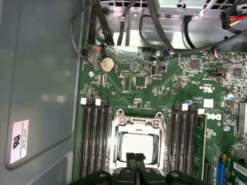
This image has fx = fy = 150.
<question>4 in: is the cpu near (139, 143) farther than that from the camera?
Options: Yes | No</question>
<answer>Yes</answer>
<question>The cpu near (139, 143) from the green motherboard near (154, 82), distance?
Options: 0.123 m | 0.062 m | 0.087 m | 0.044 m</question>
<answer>0.087 m</answer>
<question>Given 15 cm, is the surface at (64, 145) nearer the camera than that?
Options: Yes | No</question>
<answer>No</answer>
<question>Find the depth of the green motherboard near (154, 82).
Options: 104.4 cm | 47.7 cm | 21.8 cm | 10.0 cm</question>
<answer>21.8 cm</answer>
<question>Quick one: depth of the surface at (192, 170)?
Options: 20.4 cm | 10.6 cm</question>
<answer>20.4 cm</answer>
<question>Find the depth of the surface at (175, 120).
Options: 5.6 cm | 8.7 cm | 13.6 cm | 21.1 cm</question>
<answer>21.1 cm</answer>
